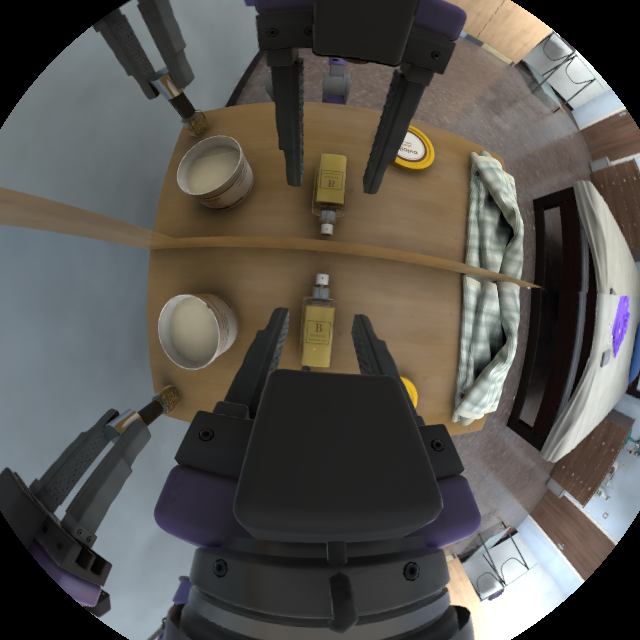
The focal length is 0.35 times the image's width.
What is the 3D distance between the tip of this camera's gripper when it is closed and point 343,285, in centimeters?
5.6

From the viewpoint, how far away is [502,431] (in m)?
1.12

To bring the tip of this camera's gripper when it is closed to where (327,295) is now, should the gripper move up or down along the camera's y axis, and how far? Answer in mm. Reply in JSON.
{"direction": "up", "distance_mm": 22}

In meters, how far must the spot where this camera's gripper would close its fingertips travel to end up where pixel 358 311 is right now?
0.06

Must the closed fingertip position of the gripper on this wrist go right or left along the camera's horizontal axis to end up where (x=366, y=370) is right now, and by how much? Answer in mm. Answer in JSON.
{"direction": "right", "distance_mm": 24}

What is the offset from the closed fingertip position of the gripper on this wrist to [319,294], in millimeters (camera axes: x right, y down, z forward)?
(-1, -22, 21)

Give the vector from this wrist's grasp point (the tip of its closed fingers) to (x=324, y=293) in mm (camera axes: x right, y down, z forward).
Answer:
(3, -23, 22)

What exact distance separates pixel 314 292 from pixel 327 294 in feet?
0.04

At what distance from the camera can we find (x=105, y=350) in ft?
1.51

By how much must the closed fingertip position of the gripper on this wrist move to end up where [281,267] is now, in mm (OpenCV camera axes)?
(-37, -50, 37)

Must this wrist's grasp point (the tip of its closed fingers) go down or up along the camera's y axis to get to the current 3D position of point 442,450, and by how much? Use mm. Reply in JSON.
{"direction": "down", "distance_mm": 38}

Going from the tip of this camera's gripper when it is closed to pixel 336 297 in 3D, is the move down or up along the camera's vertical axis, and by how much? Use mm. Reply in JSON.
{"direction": "up", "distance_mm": 22}

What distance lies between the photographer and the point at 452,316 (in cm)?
21.6

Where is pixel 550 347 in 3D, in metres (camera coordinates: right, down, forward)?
(1.749, 0.209, 1.048)

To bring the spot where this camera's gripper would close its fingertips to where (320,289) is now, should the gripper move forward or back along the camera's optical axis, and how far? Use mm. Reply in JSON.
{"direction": "forward", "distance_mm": 21}

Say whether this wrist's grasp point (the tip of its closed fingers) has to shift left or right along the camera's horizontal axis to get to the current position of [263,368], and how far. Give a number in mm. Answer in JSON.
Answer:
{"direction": "left", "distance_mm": 26}

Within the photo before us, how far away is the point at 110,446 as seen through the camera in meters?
0.40

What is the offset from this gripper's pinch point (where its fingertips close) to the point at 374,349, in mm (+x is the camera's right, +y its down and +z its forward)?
(29, 16, -48)
